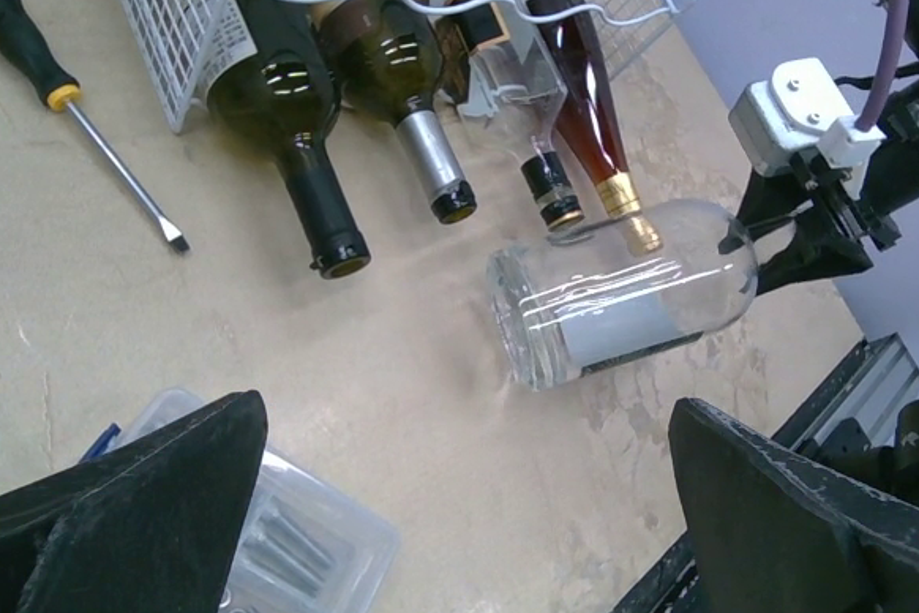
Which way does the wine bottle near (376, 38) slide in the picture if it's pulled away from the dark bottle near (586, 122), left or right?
left

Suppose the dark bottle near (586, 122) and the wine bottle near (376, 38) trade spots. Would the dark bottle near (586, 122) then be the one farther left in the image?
yes

